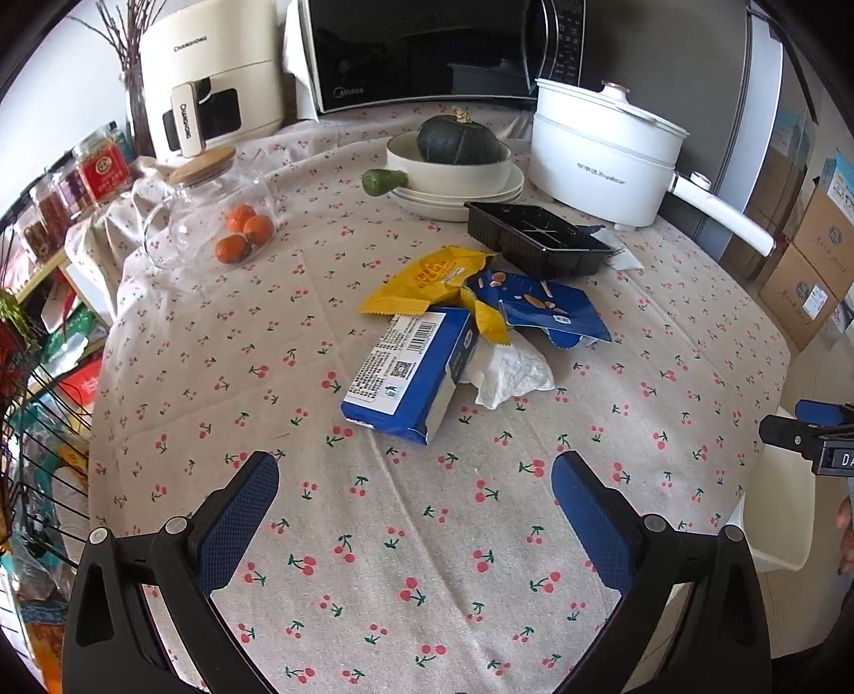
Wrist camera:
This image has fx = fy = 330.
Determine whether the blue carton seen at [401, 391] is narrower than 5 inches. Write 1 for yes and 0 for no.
1
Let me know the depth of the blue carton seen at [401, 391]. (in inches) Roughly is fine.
From the lens, the blue carton seen at [401, 391] is about 7 inches away.
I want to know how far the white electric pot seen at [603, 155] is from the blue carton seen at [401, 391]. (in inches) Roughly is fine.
Measured in 3D, the distance from the white electric pot seen at [603, 155] to the blue carton seen at [401, 391] is 15 inches.
